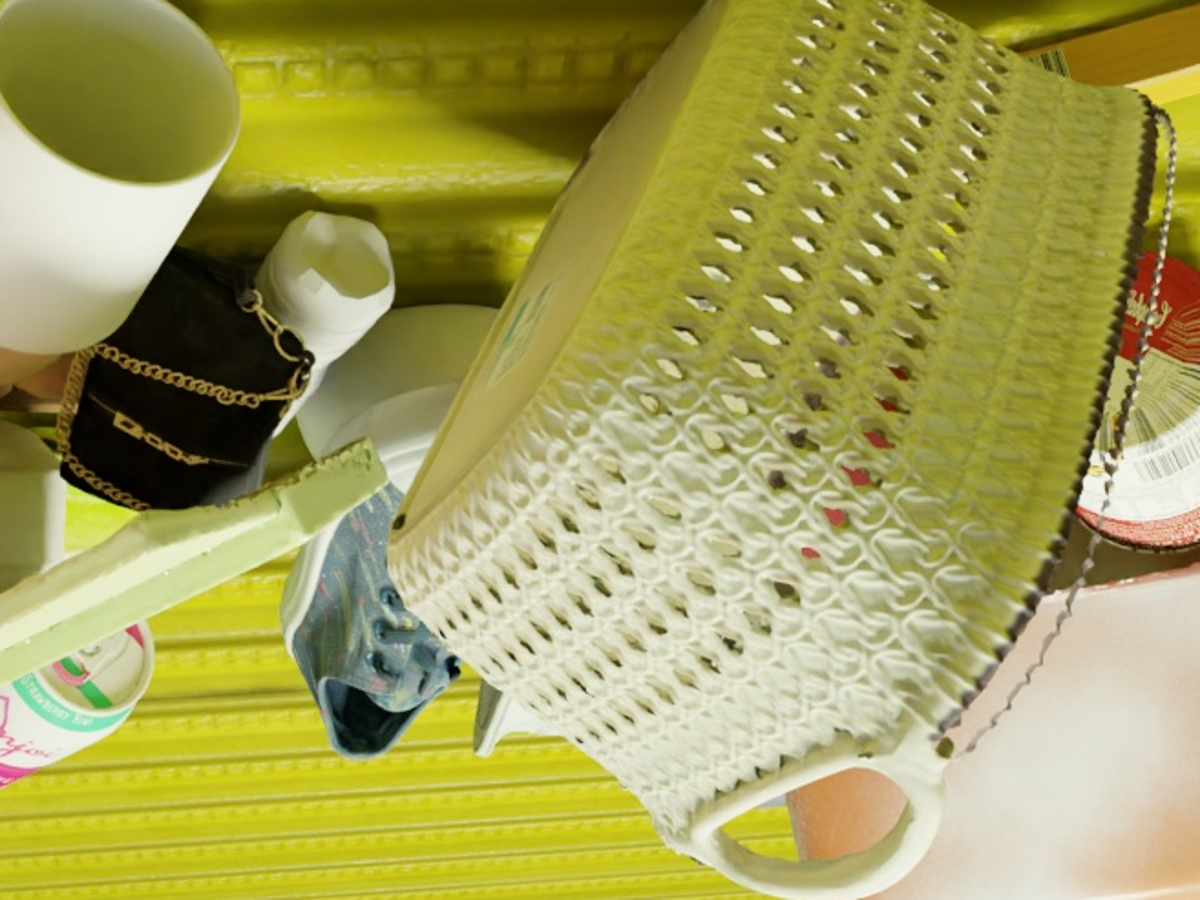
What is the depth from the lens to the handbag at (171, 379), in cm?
59.0
